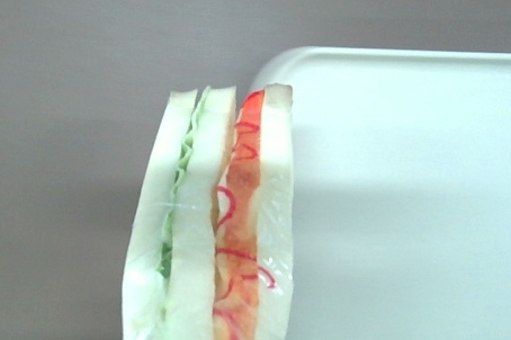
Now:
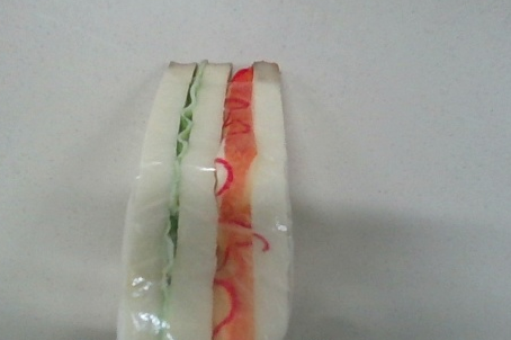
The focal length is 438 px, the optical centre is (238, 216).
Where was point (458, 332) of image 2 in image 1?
out of view
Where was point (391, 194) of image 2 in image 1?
out of view
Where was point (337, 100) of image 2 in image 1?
out of view
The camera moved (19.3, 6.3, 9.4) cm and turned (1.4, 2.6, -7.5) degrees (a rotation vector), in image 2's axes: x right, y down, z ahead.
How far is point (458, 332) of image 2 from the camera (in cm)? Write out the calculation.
In image 1: out of view, so can't triangulate
Depth ≈ 21.5 cm
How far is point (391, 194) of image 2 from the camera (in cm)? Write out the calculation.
In image 1: out of view, so can't triangulate
Depth ≈ 19.9 cm
